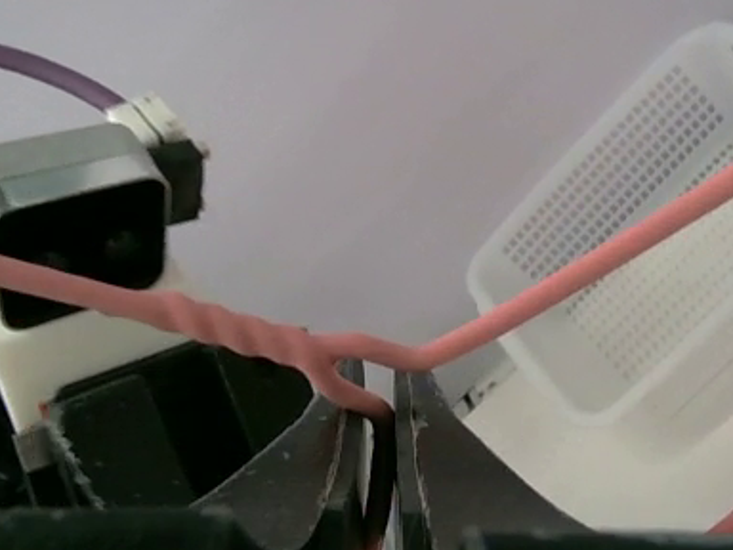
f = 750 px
What is the depth value of the surface at x=474, y=369? Report lengths in centimeters. Tell me briefly.
Answer: 85.6cm from the camera.
What is the Euclidean distance between the surface at x=115, y=373 and the surface at x=474, y=369? Report lengths in centimeters. Tell me briefly.
Answer: About 70.3cm, straight-line.
i need the depth for the surface at x=606, y=8
Report lengths in centimeters. Answer in a sentence.
Answer: I'd say 68.8cm.
What distance is there between the surface at x=543, y=71 and the surface at x=357, y=232? Report lengths in centimeters. Tell me briefly.
Answer: Somewhere around 23.8cm.
